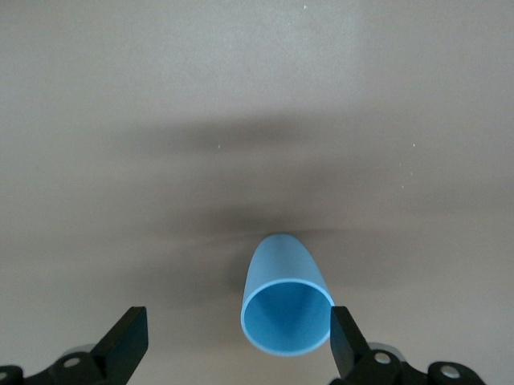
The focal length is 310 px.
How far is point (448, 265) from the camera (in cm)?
35.4
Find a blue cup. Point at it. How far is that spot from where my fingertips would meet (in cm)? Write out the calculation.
Where the fingertips would meet: at (239, 313), depth ≈ 16.4 cm
Blue cup: at (279, 324), depth ≈ 31.1 cm
Ahead = object depth − fingertip depth = 31.1 − 16.4 = 14.7 cm
Right of the fingertips ≈ 3.0 cm
Down from the fingertips ≈ 6.7 cm
Distance = √(ahead² + right² + down²) = √(14.7² + 3.0² + 6.7²) = 16.4 cm
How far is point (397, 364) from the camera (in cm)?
10.1
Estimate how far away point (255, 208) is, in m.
0.322
